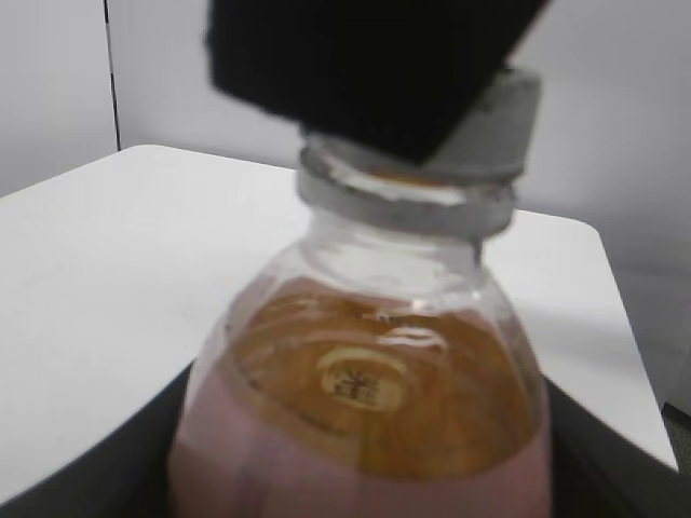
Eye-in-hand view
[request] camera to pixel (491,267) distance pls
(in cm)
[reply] 45.7 centimeters.
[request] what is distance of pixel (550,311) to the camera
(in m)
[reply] 0.402 meters.
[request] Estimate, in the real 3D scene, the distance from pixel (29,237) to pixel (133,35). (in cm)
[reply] 31.9 centimeters.
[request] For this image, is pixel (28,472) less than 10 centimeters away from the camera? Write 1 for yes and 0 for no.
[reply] 0
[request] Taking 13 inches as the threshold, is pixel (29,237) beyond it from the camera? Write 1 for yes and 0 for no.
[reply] 1
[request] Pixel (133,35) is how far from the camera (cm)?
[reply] 64.2 centimeters.
